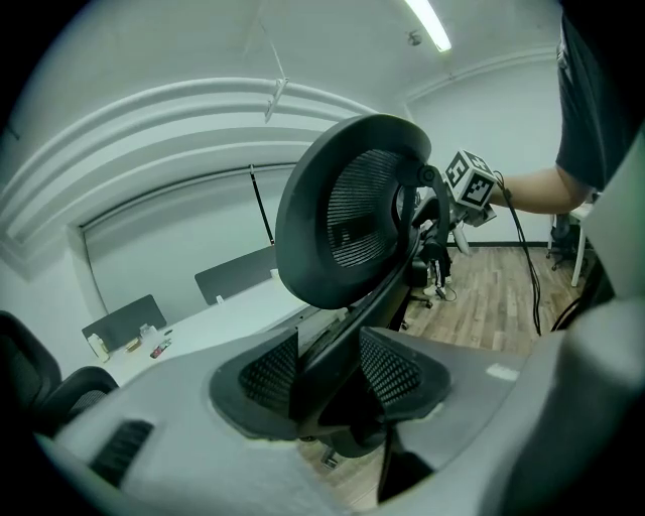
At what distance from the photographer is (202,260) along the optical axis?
107.3 cm

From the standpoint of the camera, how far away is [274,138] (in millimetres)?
1153

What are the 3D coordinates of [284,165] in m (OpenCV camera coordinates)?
(-0.420, -0.945, 1.409)

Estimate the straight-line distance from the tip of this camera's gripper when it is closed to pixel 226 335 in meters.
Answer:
0.703

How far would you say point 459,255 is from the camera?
2.080 metres

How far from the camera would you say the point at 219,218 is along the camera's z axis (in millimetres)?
1137

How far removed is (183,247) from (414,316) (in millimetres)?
2141

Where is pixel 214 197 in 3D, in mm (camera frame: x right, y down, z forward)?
(-959, -519, 1092)

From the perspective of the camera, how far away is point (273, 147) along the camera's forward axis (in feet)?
3.867

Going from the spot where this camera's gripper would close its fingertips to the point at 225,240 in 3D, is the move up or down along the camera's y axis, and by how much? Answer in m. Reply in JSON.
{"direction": "up", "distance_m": 0.198}

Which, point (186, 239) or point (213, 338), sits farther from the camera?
point (186, 239)

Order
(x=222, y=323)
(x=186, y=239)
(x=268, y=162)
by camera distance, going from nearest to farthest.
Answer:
(x=222, y=323)
(x=186, y=239)
(x=268, y=162)

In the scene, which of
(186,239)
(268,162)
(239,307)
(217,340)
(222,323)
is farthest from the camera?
(268,162)

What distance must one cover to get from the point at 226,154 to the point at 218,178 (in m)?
0.231

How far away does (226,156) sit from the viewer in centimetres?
97.9

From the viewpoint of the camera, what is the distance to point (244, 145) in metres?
1.033

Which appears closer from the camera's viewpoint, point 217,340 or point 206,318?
point 217,340

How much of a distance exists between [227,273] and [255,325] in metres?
0.531

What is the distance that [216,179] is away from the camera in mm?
1082

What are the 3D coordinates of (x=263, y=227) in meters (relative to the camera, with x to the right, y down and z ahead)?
(-0.588, -0.283, 1.374)

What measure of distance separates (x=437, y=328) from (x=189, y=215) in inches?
90.01

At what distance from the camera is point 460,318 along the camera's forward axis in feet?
3.369

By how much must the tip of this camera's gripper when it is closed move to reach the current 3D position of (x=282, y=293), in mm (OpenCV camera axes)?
(-249, 155, 719)

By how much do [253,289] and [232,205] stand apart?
2.580 ft

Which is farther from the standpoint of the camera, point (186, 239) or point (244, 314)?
point (186, 239)

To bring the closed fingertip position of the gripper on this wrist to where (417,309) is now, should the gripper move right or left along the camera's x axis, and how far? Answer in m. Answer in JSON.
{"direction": "right", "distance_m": 0.926}

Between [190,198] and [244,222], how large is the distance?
20.26 inches
